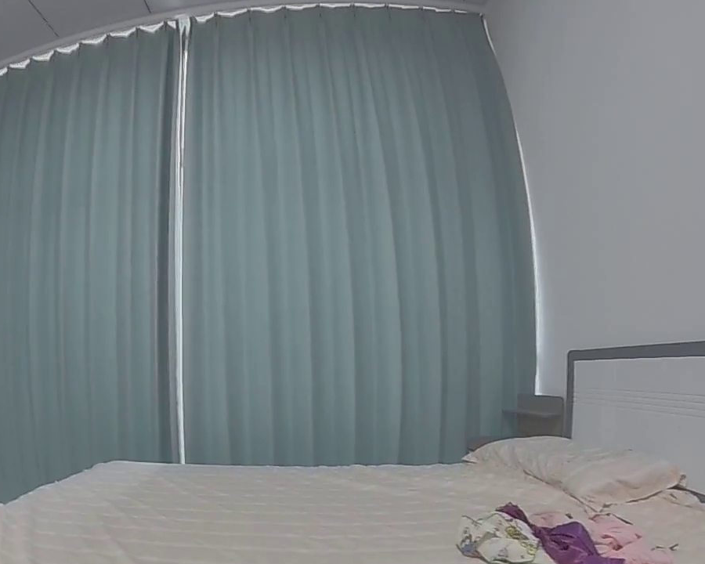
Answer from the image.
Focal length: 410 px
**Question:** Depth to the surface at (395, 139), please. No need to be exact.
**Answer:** around 86 in

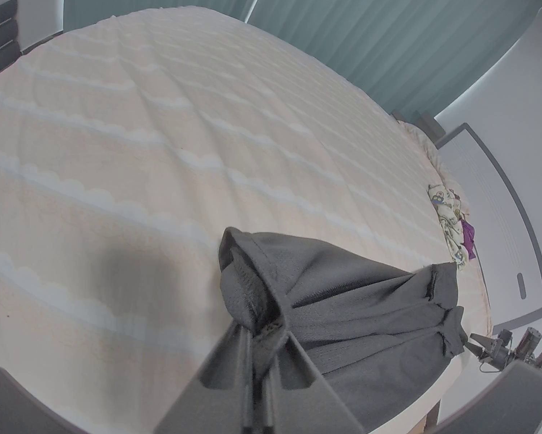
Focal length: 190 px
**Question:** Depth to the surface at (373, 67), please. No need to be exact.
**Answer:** around 43 in

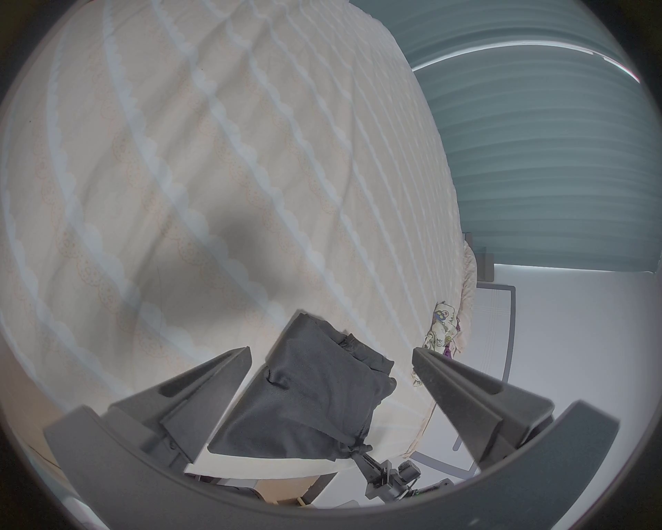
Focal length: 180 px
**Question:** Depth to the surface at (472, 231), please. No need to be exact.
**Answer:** around 54 in

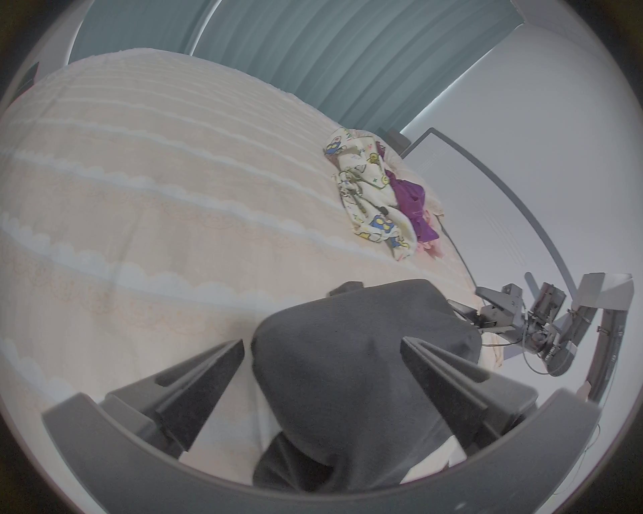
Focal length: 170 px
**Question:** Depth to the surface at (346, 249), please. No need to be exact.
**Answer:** around 8 in

